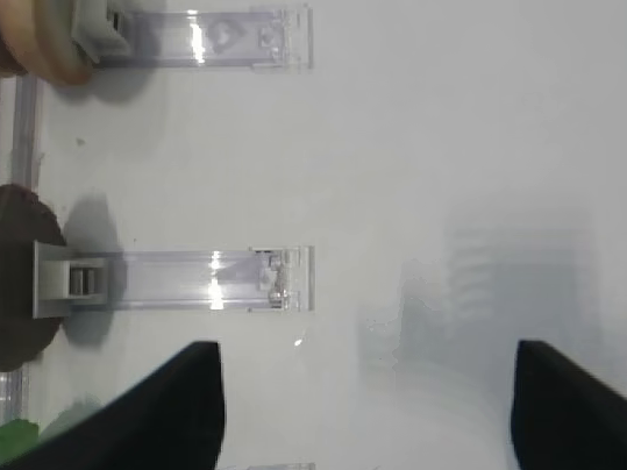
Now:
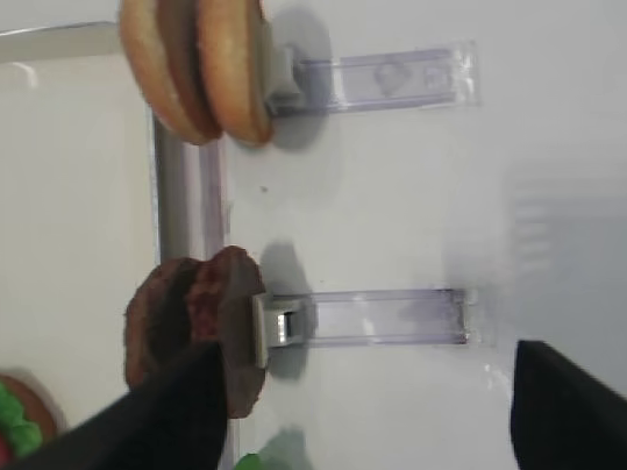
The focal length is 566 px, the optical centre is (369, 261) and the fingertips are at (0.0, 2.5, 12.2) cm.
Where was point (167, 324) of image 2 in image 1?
out of view
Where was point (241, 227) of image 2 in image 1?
[50, 180]
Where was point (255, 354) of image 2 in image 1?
[32, 306]
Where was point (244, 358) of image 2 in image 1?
[17, 309]
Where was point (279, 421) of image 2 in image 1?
[74, 392]
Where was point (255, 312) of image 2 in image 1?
[34, 259]
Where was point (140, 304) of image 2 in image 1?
out of view
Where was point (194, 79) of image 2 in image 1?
out of view
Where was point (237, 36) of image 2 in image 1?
out of view
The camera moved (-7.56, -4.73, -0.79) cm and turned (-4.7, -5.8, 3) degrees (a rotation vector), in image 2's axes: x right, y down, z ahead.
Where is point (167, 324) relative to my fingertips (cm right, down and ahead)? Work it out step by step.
In image 1: out of view, so can't triangulate
Estimated depth ≈ 28.7 cm
Right of the camera = (x - centre x) * depth / focal length = (167 - 369) * 28.7 / 566 = -10.2 cm
Down from the camera = (y - centre y) * depth / focal length = (324 - 261) * 28.7 / 566 = 3.2 cm
Offset = (right, down, depth) - fingertips = (-10.2, 3.2, 28.7) - (0.0, 2.5, 12.2) = (-10.2, 0.7, 16.5) cm
Between the fingers? no
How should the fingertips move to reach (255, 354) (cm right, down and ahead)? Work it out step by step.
In image 1: (32, 306)
Lens distortion: small
Corrected for the turn = (32, 306) rotated by (4.7, 5.8, -3) degrees = (108, 273)
Disparity in x = 108 - 255 = -147 px
Pixels from centre = 108 - 369 = -261 px
Depth = (focal length * move right - pixels from centre * move ahead) / disparity = (566 * (-7.56) - (-261) * (-0.79)) / (-147) = (-4278.96 - 206.19) / (-147) = -4485.15 / (-147) = 30.5 cm
Right of the camera = (x - centre x) * depth / focal length = (255 - 369) * 30.5 / 566 = -6.1 cm
Down from the camera = (y - centre y) * depth / focal length = (354 - 261) * 30.5 / 566 = 5.0 cm
Offset = (right, down, depth) - fingertips = (-6.1, 5.0, 30.5) - (0.0, 2.5, 12.2) = (-6.1, 2.5, 18.3) cm
Between the fingers? no
